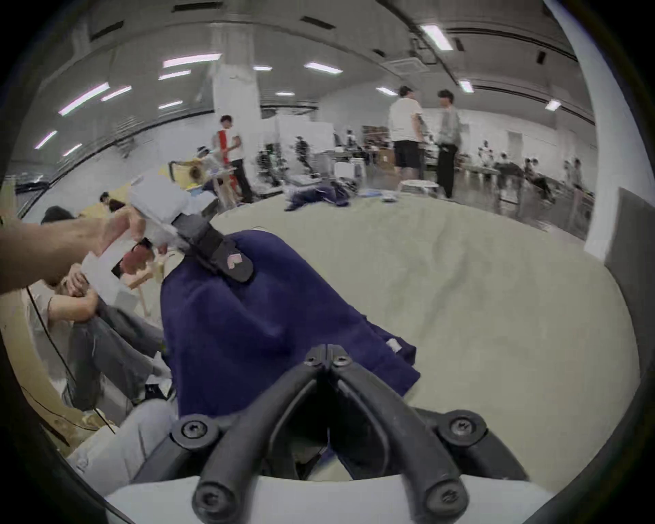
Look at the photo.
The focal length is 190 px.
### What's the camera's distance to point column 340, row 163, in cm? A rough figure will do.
99 centimeters

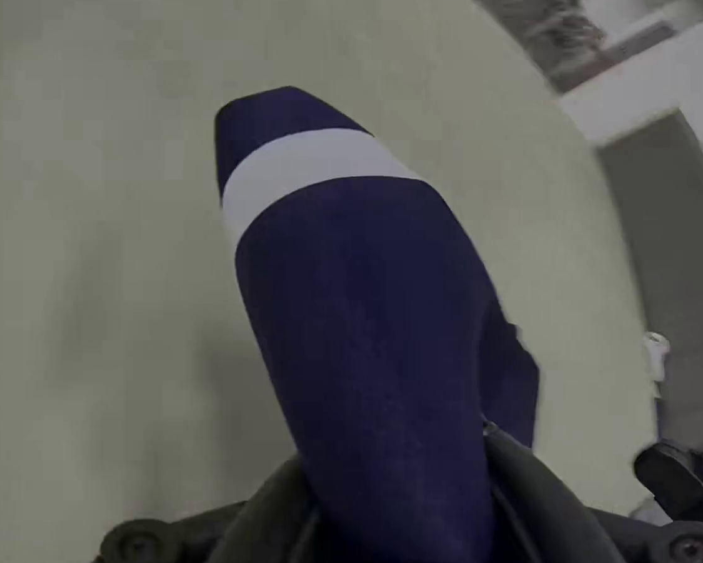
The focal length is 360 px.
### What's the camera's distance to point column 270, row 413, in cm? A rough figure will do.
19 centimeters

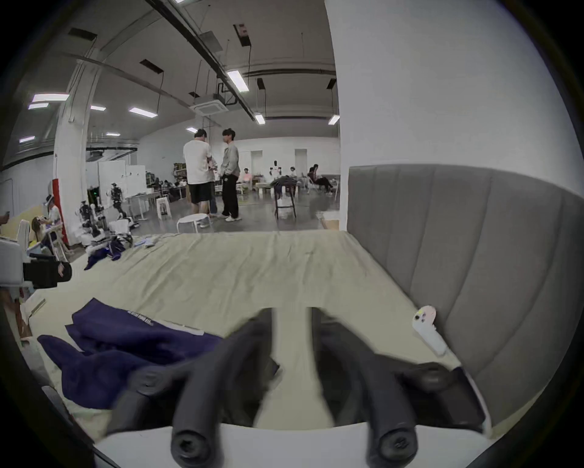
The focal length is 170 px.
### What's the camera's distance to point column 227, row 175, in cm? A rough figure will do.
275 centimeters

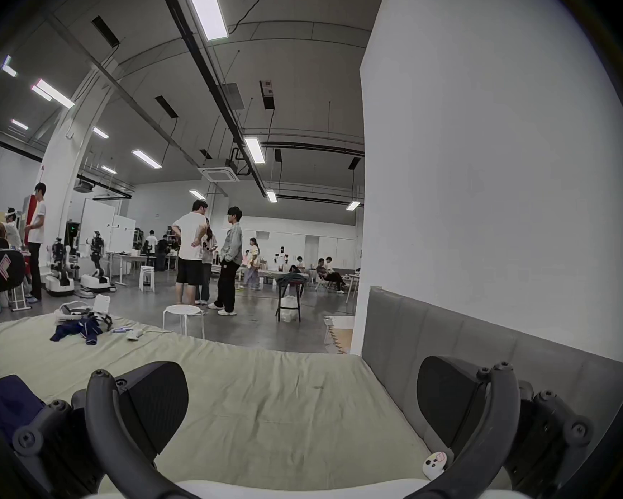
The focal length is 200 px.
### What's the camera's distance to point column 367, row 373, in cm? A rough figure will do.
80 centimeters

